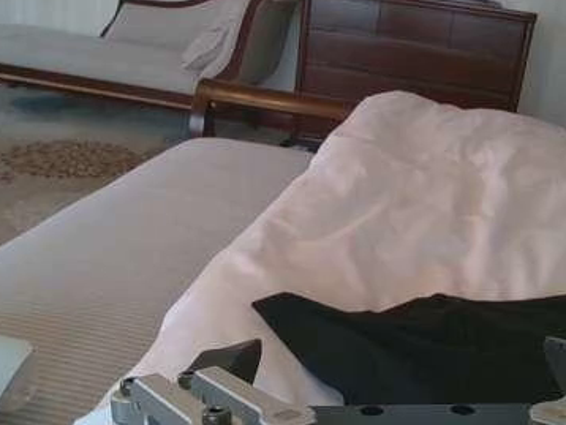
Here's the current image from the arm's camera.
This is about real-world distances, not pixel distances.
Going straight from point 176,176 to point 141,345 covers 26 in.
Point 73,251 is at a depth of 41 in.
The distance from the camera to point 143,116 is 145 in.
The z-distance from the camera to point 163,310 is 35 in.
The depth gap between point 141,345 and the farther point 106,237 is 12 in.
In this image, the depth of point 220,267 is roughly 24 in.
